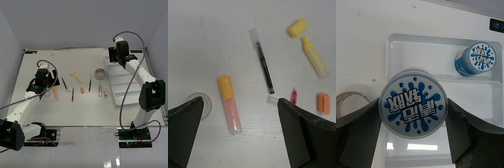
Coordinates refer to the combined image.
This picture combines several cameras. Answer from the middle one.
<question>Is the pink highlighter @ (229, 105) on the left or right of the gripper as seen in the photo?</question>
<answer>My answer: left.</answer>
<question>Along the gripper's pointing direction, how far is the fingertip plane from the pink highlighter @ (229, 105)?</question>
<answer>5.7 centimeters.</answer>
